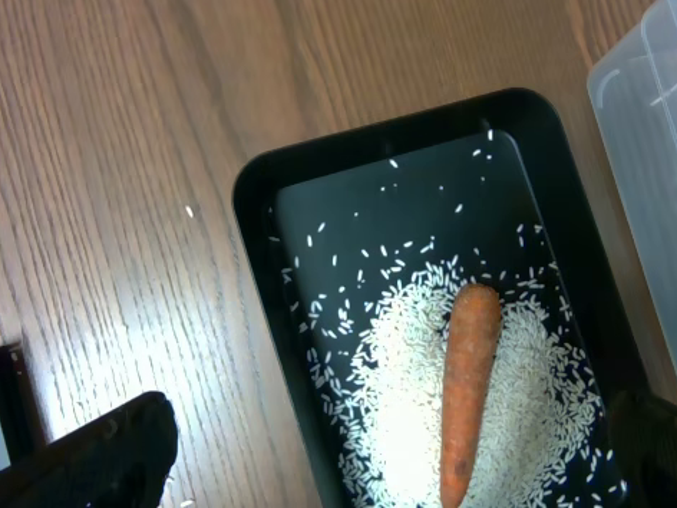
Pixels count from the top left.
* **the black tray at (256, 193) left/right of gripper:** left
* **end effector approach distance the black tray at (256, 193) (centimeters):** 17.8
